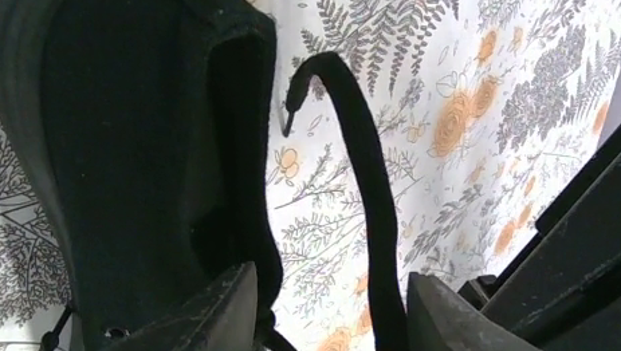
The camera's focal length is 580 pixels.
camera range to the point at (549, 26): 446mm
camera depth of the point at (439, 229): 432mm
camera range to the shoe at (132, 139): 141mm
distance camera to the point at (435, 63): 339mm
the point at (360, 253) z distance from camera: 356mm
